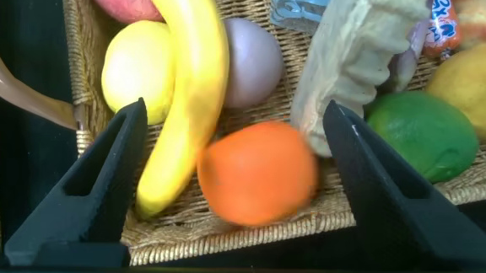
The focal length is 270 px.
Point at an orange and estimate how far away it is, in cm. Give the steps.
Pixel: (258, 166)
Edges: (206, 198), (311, 153)
Size in the image = √((311 − 206)² + (198 − 153)²) = 114 px
Real size ≈ 7.4 cm
Depth = focal length × real size / size in the image = 270 × 7.4 / 114 = 17.5 cm
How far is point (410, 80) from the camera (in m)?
0.21
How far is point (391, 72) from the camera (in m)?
0.21
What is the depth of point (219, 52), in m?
0.17
